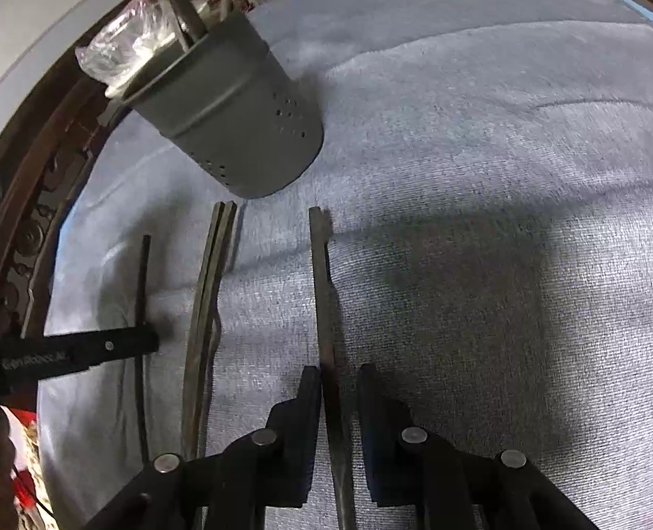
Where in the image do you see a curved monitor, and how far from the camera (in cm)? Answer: I can't tell, because I don't see any curved monitor.
Where in the image can you see a grey perforated utensil holder? Answer: (238,131)
Locate a flat metal utensil with one point. Answer: (322,282)
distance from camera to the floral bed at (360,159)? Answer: I can't see the floral bed here.
the depth at point (437,143)? Answer: About 15.9cm
